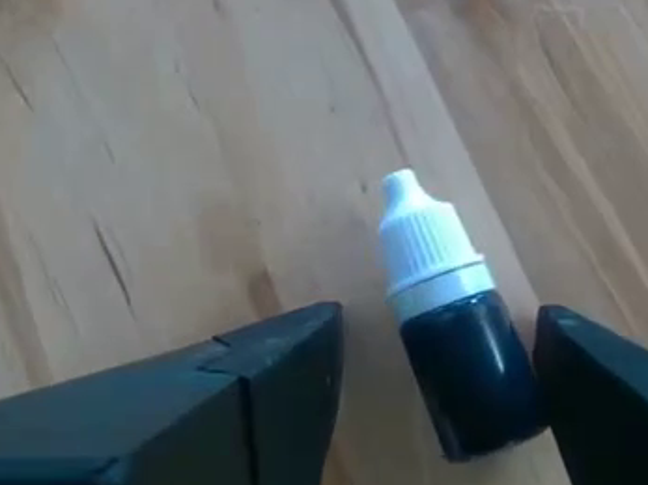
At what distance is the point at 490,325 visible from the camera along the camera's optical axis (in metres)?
0.089

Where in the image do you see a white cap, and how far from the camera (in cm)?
(428, 243), 9.2 cm

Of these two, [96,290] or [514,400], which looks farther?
[96,290]

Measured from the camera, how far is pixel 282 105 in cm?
11.1

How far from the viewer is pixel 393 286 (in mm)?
95

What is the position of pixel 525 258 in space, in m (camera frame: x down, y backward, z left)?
(0.003, -0.102, -0.035)

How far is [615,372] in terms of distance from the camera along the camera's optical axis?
74 millimetres

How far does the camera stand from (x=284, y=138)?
11.0 centimetres

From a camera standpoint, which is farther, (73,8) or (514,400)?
(73,8)

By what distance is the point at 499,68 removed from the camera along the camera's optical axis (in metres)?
0.108

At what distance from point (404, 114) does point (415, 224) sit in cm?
2.5

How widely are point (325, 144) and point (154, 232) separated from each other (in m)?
0.034

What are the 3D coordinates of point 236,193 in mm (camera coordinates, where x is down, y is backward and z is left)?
(-9, -110, 15)

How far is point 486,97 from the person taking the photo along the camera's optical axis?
107mm

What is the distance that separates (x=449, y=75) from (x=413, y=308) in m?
0.045

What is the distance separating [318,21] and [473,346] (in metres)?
0.066

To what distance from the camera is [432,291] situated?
3.54 inches
